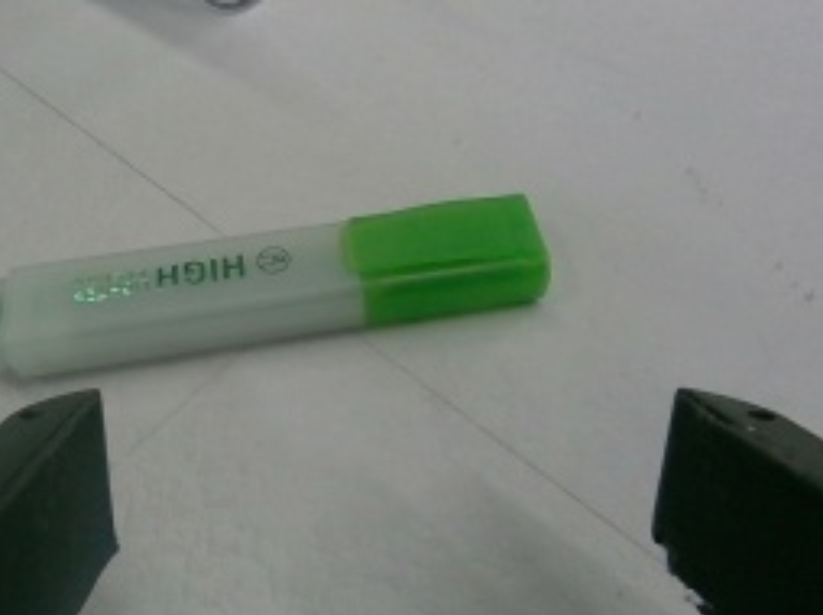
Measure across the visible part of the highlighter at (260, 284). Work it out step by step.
Real size ~ 2.4 cm
Edges: (253, 234), (269, 340)
Size in pixels = sqrt((269 - 253)**2 + (340 - 234)**2) = 107 px
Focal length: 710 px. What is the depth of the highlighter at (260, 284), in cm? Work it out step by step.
Distance from the camera = focal length * real size / size in pixels = 710 * 2.4 / 107 = 15.9 cm
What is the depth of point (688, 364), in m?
0.146
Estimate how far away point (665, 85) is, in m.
0.187
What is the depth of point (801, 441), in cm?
7.6
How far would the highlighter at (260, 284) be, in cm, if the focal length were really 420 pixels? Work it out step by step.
Distance from the camera = focal length * real size / size in pixels = 420 * 2.4 / 107 = 9.4 cm
